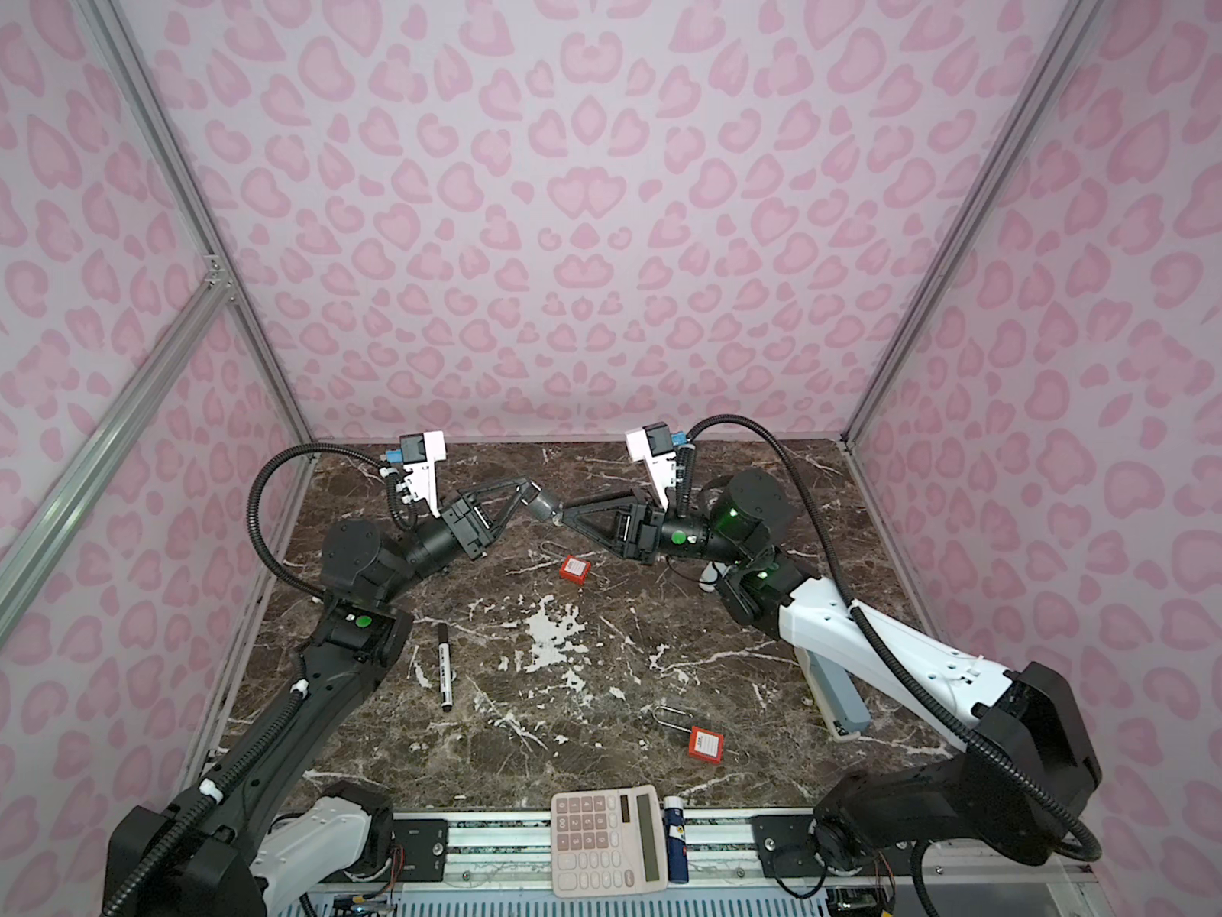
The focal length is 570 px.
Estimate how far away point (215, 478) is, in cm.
96.4
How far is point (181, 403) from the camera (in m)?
0.877
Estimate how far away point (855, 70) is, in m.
0.771
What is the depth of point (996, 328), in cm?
87.8
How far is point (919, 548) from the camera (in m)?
1.071
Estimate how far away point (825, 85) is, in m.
0.787
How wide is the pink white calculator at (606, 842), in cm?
14.7
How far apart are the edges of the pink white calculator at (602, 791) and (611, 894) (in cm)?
11.4
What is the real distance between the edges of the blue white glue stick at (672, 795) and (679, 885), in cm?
10.0
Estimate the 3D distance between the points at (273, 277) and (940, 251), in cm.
112.0
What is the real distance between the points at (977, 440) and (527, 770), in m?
0.873
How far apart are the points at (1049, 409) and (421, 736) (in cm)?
100.7
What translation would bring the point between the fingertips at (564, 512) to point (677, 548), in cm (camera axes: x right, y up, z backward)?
12.2, -3.8, 1.9
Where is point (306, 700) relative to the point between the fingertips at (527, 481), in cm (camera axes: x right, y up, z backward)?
-18.6, -19.2, 14.6
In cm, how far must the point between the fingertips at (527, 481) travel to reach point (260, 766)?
35.9
